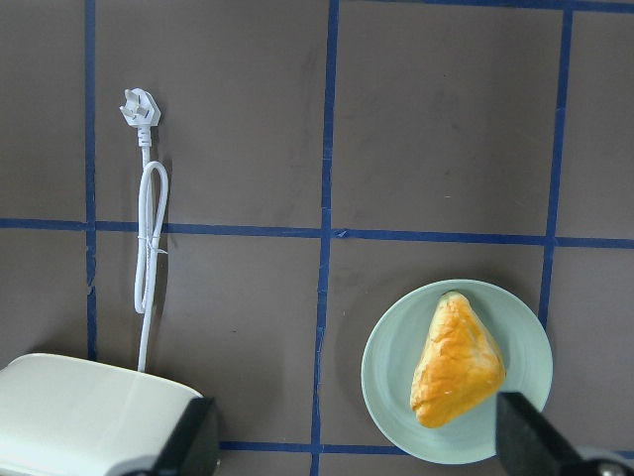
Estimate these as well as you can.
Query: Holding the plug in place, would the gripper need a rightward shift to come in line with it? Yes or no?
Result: No
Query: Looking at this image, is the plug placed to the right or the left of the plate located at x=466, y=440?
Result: left
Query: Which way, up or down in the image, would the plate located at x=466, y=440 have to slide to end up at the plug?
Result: up
